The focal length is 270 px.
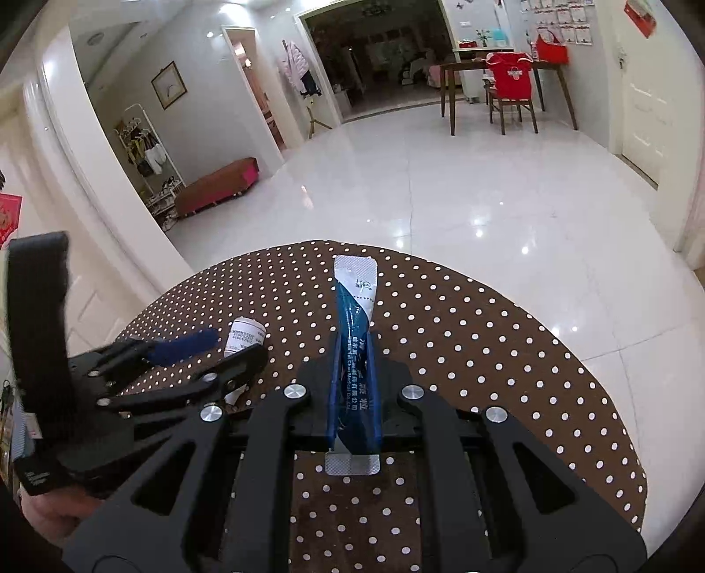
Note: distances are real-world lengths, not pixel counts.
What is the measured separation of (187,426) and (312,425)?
36mm

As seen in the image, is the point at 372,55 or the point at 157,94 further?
the point at 372,55

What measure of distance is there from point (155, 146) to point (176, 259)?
2413 mm

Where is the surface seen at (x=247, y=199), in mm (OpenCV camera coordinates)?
(-1136, -798, 2711)

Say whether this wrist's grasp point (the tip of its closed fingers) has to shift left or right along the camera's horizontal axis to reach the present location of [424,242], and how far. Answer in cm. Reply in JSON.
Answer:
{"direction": "right", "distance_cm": 36.1}

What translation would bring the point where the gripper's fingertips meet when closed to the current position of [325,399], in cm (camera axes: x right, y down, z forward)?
(-0.9, 0.1, -5.4)

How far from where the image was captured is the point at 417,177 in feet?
6.11

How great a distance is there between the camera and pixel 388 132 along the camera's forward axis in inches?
114.56

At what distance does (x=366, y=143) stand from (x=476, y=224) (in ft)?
6.44

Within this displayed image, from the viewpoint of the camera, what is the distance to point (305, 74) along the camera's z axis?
10.878 feet

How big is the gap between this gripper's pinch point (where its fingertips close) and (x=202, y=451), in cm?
9.0

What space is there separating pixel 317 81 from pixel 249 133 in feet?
5.67

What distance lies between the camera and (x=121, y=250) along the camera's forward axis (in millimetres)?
1209

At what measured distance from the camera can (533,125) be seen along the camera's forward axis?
6.961ft

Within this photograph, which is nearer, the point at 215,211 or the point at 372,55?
the point at 215,211

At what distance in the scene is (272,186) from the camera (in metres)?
2.72

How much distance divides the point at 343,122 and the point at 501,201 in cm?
357.1

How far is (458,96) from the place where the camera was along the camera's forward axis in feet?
11.73

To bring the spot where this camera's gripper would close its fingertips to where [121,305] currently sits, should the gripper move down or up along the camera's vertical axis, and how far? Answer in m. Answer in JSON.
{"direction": "down", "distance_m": 0.168}

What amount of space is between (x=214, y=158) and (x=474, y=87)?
3777mm

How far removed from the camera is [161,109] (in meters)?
2.35

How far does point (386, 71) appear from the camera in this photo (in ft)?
13.57

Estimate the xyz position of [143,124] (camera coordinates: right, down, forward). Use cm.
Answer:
(-282.6, -201.0, 243.0)

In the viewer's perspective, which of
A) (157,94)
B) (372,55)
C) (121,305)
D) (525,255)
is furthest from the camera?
(372,55)

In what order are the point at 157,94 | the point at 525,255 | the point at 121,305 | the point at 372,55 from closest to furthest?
the point at 525,255, the point at 121,305, the point at 157,94, the point at 372,55

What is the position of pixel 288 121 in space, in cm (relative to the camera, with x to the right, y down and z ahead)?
(-97.4, -232.3, 361.1)
